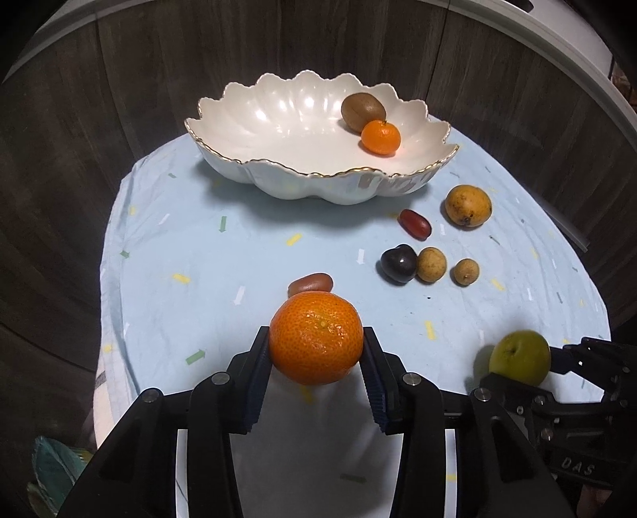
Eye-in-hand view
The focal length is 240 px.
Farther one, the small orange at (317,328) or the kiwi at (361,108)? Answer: kiwi
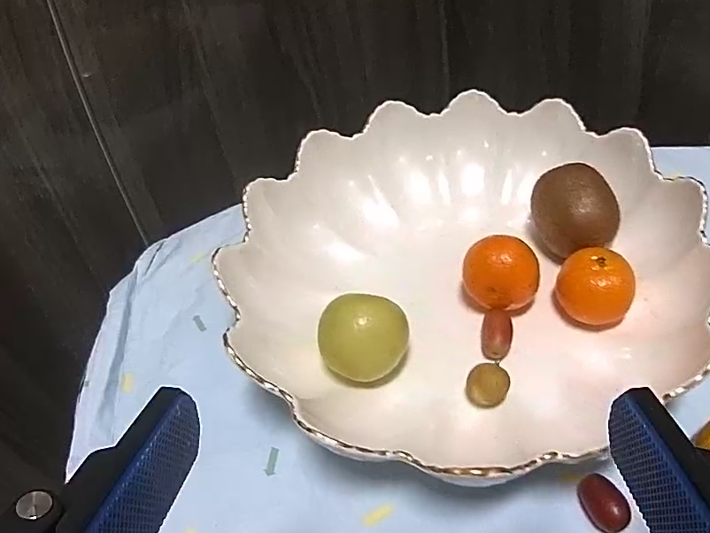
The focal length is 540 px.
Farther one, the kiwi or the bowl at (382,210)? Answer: bowl
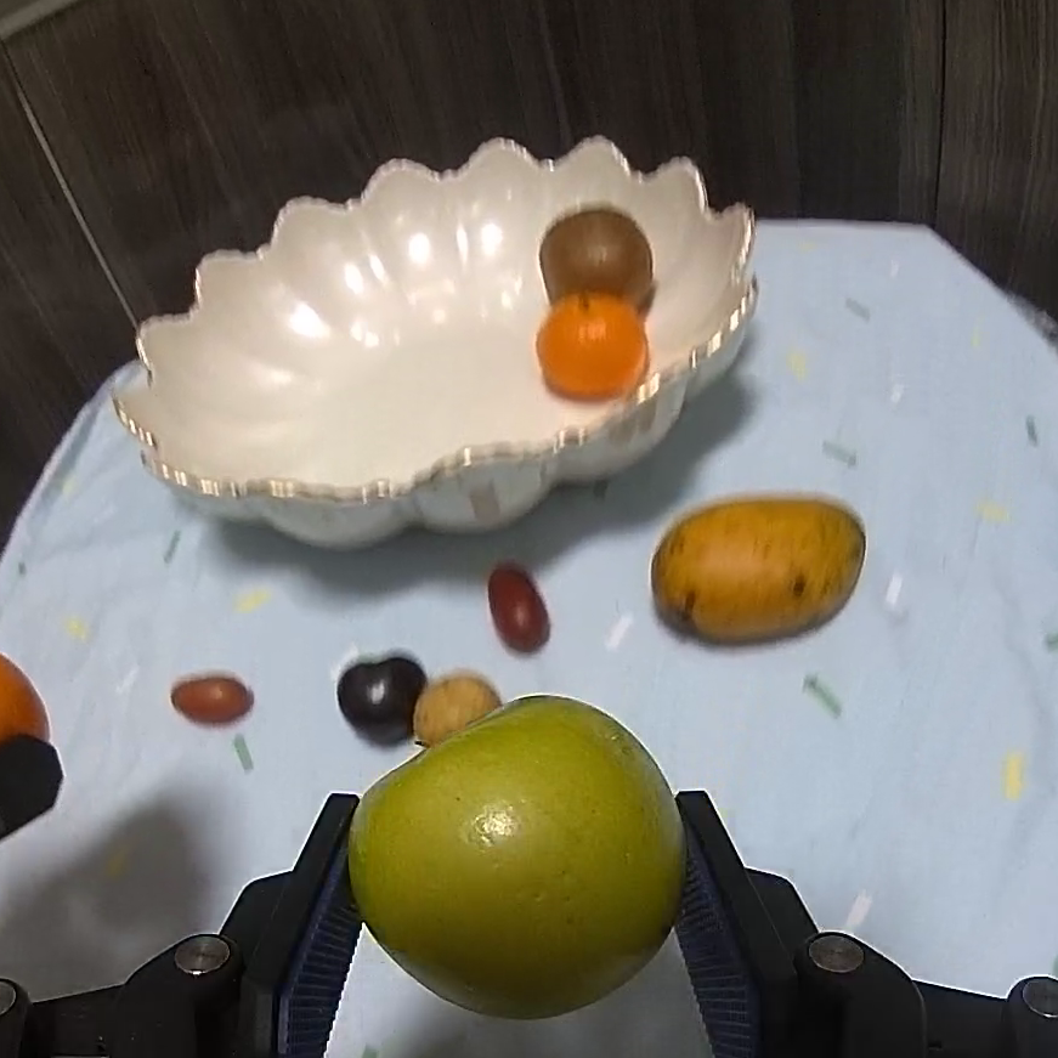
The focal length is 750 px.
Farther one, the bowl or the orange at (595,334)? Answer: bowl
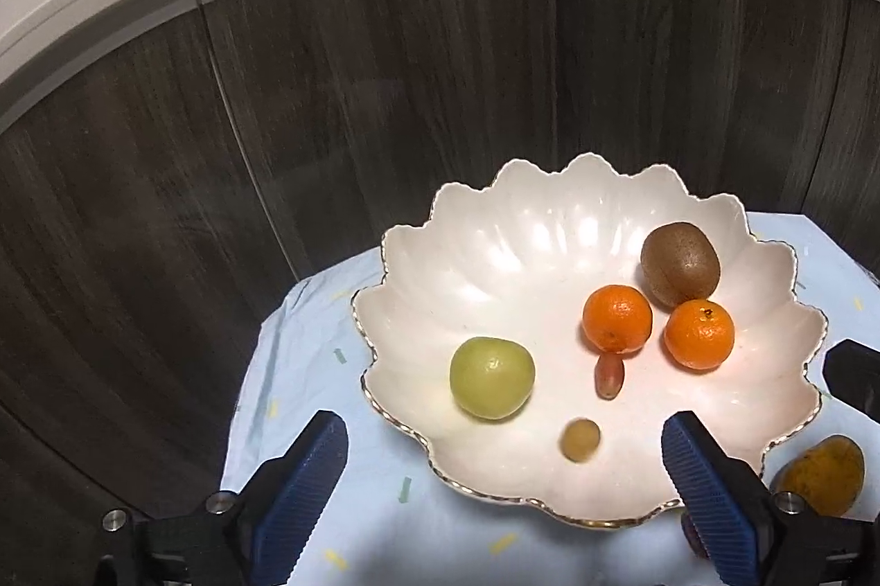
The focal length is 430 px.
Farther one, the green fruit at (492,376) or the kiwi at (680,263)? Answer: kiwi
